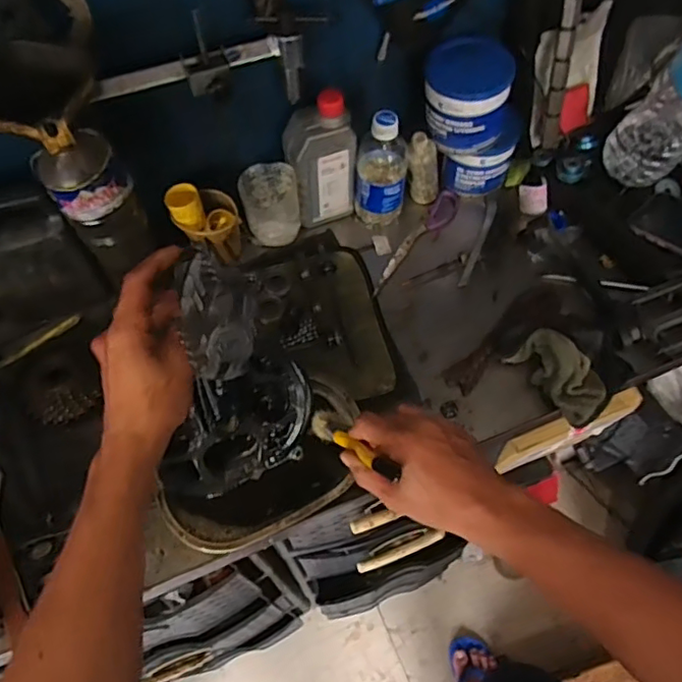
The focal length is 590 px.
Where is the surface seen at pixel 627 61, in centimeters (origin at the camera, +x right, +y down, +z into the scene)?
(37.8, -36.8, 77.6)

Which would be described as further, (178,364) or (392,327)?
(392,327)

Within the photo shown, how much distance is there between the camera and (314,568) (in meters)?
0.976

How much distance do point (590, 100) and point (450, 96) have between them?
0.242m

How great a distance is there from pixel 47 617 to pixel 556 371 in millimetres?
511

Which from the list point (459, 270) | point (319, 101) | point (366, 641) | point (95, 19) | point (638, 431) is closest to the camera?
point (95, 19)

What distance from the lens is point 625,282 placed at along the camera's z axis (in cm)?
73.1

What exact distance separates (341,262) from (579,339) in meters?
0.303

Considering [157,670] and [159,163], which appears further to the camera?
[157,670]

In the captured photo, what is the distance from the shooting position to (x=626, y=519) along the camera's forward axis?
4.598 ft

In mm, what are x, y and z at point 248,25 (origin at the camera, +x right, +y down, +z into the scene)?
(-94, -320, 598)

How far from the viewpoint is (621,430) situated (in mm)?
1175

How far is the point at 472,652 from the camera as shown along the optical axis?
1.274 metres

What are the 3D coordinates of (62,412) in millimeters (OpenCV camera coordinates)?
(-311, 80, 657)

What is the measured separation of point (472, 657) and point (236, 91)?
1.205m

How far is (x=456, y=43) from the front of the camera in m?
0.677

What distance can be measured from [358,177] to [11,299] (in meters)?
0.442

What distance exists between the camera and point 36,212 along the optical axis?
2.013ft

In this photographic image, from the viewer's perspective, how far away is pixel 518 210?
2.598 feet

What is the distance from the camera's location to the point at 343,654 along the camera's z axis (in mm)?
1285

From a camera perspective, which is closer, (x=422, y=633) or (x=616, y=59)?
(x=616, y=59)

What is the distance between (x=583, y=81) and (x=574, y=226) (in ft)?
0.608

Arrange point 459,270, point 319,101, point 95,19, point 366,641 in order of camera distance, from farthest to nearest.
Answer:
point 366,641, point 459,270, point 319,101, point 95,19
